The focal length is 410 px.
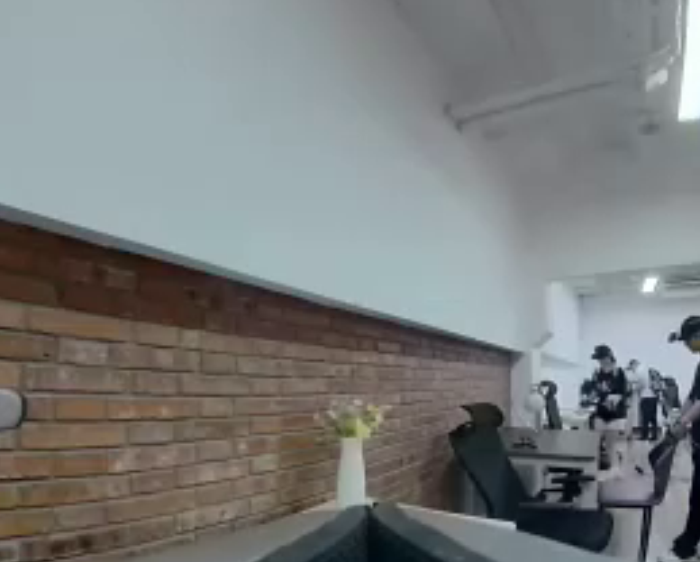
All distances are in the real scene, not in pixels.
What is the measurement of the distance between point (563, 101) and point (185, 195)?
221.6 centimetres

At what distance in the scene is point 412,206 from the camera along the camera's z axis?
1811 mm

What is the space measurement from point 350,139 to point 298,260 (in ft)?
1.84

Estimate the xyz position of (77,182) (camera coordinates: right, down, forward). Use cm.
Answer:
(-51.6, -19.0, 69.5)

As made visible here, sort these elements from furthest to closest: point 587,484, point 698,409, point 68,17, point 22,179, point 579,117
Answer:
point 579,117, point 698,409, point 587,484, point 68,17, point 22,179

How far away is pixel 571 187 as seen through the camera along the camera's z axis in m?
3.40

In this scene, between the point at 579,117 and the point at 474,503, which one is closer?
the point at 474,503

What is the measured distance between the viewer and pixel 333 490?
136.1 centimetres

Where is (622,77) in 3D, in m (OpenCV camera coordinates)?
(1.452, -1.127, 1.829)

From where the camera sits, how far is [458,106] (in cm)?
238.2

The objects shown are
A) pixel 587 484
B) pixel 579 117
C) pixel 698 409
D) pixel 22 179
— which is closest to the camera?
pixel 22 179

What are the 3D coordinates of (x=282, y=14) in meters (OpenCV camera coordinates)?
(-0.229, -0.879, 1.225)

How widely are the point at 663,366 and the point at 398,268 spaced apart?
192.97 inches

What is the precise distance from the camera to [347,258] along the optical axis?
1.37 metres

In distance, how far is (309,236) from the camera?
1.23 metres

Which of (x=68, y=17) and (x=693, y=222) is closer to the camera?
(x=68, y=17)

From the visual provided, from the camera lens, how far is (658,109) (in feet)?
7.60

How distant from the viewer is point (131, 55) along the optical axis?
0.80 m

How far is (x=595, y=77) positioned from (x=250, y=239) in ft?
6.83

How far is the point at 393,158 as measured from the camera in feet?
5.64

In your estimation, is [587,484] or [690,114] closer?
[587,484]

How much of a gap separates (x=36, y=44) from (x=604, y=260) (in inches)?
150.74

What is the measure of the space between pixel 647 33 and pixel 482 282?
1.90 metres
